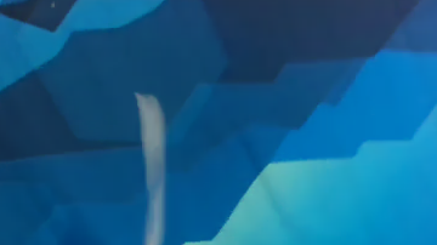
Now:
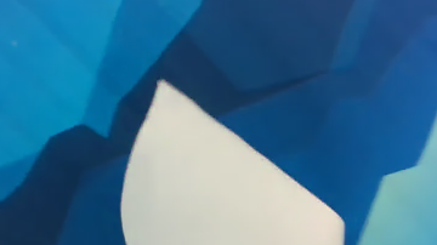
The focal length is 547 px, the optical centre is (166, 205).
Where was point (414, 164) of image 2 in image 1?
[212, 237]
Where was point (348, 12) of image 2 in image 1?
[184, 101]
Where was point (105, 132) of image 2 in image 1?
out of view
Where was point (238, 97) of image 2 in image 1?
[72, 144]
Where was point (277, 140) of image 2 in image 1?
[98, 191]
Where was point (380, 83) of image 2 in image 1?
[197, 166]
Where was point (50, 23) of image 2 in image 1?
out of view
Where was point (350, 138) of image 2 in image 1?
[161, 206]
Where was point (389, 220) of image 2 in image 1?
out of view
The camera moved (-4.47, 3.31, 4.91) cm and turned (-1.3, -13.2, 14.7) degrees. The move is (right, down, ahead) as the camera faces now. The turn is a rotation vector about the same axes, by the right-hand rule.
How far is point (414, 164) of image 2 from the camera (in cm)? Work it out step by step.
In image 1: (212, 237)
Lens distortion: small
With the camera's turn undone = (212, 237) rotated by (1.3, 13.2, -14.7) degrees = (348, 196)
Parallax in x = 348 − 414 = -66 px
Pixels from centre = 348 − 166 = 182 px
Depth = (focal length × move right − pixels from centre × move ahead) ÷ parallax = (547 × (-4.47) − 182 × 4.91) ÷ (-66) = (-2445.09 − 893.62) ÷ (-66) = -3338.71 ÷ (-66) = 50.6 cm
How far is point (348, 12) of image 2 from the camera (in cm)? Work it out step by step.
In image 1: (184, 101)
Lens distortion: small
With the camera's turn undone = (184, 101) rotated by (1.3, 13.2, -14.7) degrees = (282, 67)
Parallax in x = 282 − 348 = -66 px
Pixels from centre = 282 − 166 = 116 px
Depth = (focal length × move right − pixels from centre × move ahead) ÷ parallax = (547 × (-4.47) − 116 × 4.91) ÷ (-66) = (-2445.09 − 569.56) ÷ (-66) = -3014.65 ÷ (-66) = 45.7 cm
